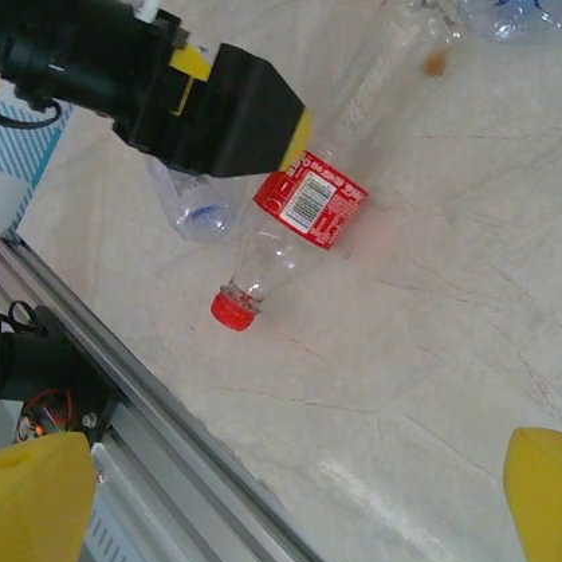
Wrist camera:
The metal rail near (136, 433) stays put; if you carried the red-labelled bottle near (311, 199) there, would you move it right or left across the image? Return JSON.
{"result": "left"}

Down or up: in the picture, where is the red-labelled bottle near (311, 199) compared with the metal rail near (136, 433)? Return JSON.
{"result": "up"}

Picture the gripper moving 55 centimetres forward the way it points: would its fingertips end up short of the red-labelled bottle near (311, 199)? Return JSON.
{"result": false}

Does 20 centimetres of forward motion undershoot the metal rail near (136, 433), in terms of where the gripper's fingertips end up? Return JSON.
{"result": true}

